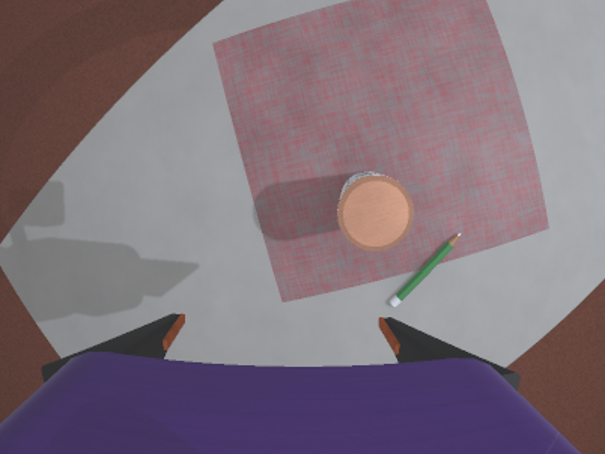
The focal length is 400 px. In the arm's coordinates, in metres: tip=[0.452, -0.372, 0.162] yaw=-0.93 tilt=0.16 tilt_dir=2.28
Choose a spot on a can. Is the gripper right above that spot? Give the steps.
Can: at (373, 211)
Going straight down, the gripper lands at: (321, 229)
Error right in the picture ≈ 0.043 m
Error up in the picture ≈ 0.036 m
Picture right, in the arm's axes = (cos(yaw), sin(yaw)) = (cos(-0.93), sin(-0.93)) = (0.598, -0.802)
Picture up, in the arm's axes = (-sin(yaw), cos(yaw)) = (0.802, 0.598)
Move = error right * picture right + error up * picture up = 0.043 * (0.598, -0.802) + 0.036 * (0.802, 0.598) = (0.055, -0.013) m
New position = tip + move = (0.452, -0.372) + (0.055, -0.013) = (0.507, -0.385) m
Length of the move = sqrt(0.055^2 + (-0.013)^2) = 0.057 m
Lined up (within 0.02 m)? 0.057 >= 0.02, so no
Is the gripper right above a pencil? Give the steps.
Pencil: at (423, 271)
Going straight down, the gripper lands at: (321, 229)
Error right in the picture ≈ 0.106 m
Error up in the picture ≈ -0.039 m
Picture right, in the arm's axes = (cos(yaw), sin(yaw)) = (cos(-0.93), sin(-0.93)) = (0.598, -0.802)
Picture up, in the arm's axes = (-sin(yaw), cos(yaw)) = (0.802, 0.598)
Move = error right * picture right + error up * picture up = 0.106 * (0.598, -0.802) + (-0.039) * (0.802, 0.598) = (0.032, -0.108) m
New position = tip + move = (0.452, -0.372) + (0.032, -0.108) = (0.484, -0.480) m
Length of the move = sqrt(0.032^2 + (-0.108)^2) = 0.113 m
Lined up (within 0.02 m)? 0.113 >= 0.02, so no
